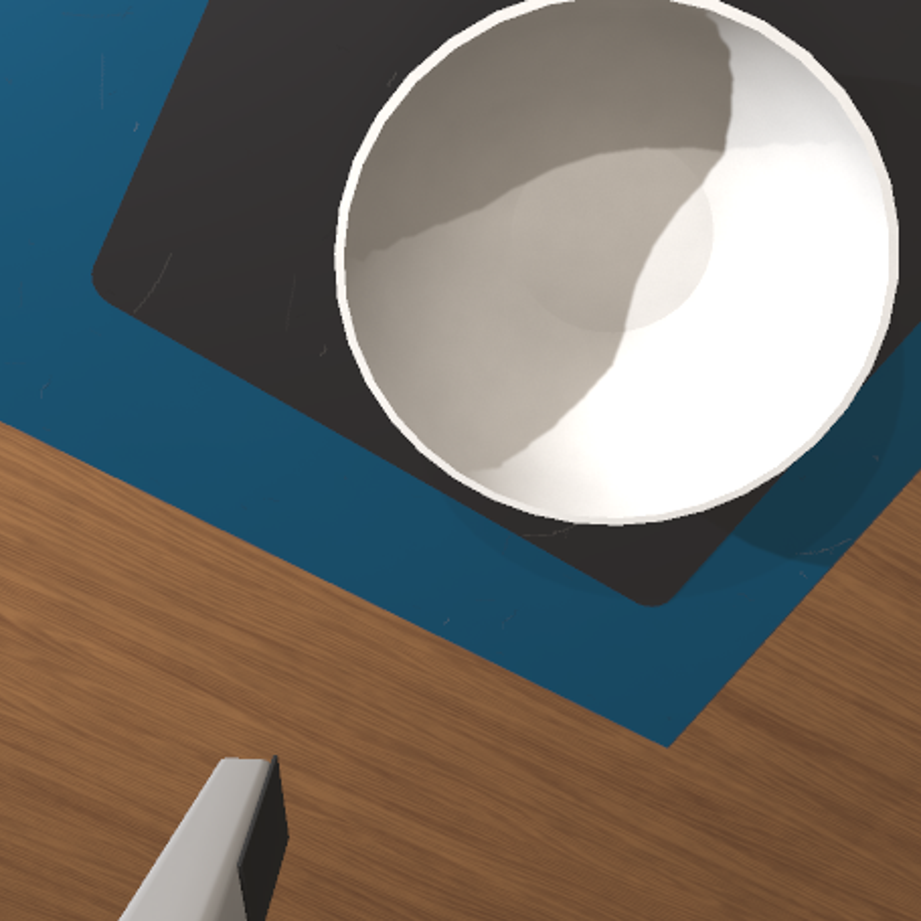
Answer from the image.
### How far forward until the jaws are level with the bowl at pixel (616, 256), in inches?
~11 in

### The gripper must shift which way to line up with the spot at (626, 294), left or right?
right

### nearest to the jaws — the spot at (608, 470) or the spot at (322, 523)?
the spot at (608, 470)

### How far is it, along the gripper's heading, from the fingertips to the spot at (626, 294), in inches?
~11 in

